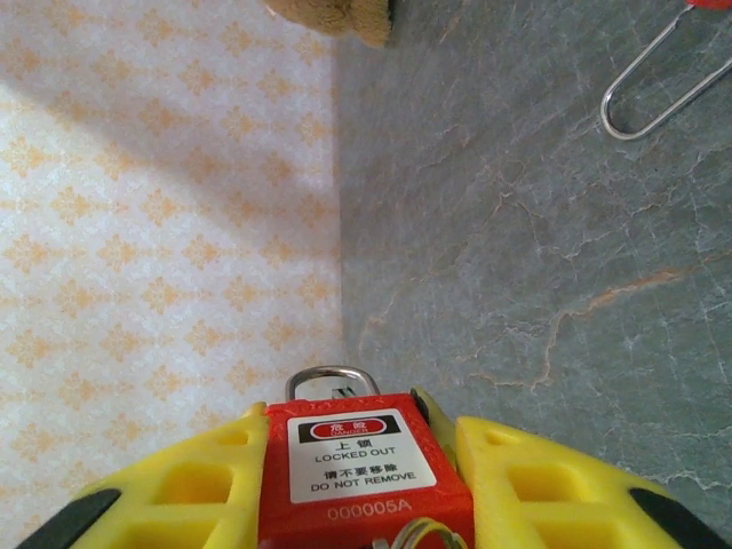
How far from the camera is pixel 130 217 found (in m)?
0.697

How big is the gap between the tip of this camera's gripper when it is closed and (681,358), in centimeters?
16.2

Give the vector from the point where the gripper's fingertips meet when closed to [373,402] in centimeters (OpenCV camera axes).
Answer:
(0.0, -0.3, 1.5)

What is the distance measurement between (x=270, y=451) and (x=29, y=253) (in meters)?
0.746

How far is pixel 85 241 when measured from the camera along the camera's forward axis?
2.218ft

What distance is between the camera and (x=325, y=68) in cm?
78.8

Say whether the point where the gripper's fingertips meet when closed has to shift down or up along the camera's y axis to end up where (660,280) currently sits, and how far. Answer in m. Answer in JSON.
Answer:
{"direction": "up", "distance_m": 0.031}

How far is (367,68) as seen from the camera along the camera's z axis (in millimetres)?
573

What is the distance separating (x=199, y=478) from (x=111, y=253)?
0.724 m

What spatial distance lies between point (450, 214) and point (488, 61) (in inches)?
4.70

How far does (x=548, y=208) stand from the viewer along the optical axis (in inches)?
10.34

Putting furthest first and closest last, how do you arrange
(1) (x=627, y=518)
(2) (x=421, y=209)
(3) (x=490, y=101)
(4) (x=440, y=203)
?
(2) (x=421, y=209) → (4) (x=440, y=203) → (3) (x=490, y=101) → (1) (x=627, y=518)

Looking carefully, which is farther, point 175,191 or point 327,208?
point 327,208

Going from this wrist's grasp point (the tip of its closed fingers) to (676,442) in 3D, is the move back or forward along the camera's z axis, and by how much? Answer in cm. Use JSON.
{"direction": "forward", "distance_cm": 9.7}

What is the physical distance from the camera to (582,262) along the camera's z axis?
0.238 meters

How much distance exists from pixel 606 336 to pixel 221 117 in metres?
0.691

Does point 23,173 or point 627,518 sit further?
point 23,173

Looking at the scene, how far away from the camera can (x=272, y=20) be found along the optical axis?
2.484ft

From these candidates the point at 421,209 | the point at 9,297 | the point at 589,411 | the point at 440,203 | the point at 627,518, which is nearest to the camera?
the point at 627,518

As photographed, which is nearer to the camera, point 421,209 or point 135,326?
point 421,209

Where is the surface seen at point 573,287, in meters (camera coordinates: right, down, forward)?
(0.112, 0.009, 0.245)

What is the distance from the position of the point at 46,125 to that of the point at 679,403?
818mm

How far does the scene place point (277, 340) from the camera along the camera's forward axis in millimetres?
775

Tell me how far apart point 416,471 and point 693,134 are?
0.182 m

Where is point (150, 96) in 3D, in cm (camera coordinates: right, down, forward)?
(-34.8, -27.5, 70.1)

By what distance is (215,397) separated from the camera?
742 mm

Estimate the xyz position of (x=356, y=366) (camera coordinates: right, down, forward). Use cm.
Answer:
(-2.1, 14.0, 65.4)
